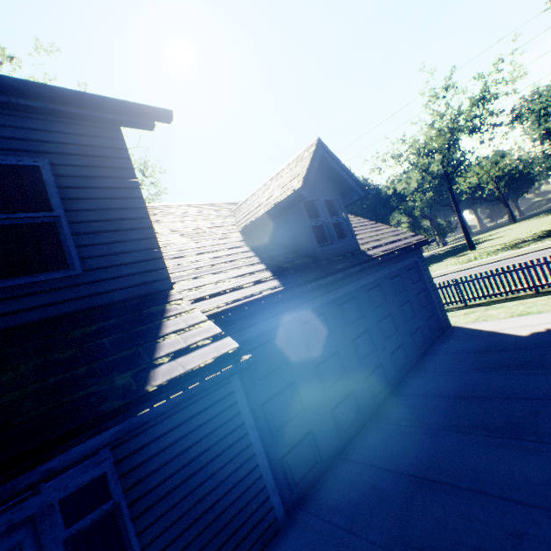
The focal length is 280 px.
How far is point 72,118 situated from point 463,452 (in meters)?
7.83

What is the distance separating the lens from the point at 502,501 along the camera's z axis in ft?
11.6

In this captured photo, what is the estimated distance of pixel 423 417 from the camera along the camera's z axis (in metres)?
5.76

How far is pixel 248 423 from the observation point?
4436mm

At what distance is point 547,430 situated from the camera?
4.38 m

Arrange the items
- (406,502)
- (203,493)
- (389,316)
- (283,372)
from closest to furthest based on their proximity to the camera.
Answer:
(203,493) → (406,502) → (283,372) → (389,316)

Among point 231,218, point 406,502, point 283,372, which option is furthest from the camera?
point 231,218

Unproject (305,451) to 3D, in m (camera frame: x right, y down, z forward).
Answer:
(0.53, 3.15, 5.03)

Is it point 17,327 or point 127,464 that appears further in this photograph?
point 127,464

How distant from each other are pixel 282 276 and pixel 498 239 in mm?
47455

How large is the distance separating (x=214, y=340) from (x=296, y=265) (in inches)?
143

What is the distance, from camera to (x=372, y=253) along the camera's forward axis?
822cm

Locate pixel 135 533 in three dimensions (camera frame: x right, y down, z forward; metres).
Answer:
(-1.59, 2.95, 3.20)

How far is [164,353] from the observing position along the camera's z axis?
302 centimetres

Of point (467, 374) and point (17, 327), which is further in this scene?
point (467, 374)

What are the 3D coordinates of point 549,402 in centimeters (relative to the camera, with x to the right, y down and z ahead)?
(480, 223, 493)

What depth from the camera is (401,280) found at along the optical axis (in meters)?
9.32

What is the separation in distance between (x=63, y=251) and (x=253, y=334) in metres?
3.10

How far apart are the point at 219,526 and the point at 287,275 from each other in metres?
4.15

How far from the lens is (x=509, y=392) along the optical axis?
5.60m

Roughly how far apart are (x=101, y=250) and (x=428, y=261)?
51.0 metres

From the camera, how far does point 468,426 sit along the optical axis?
16.6ft

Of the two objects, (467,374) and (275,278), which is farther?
(467,374)
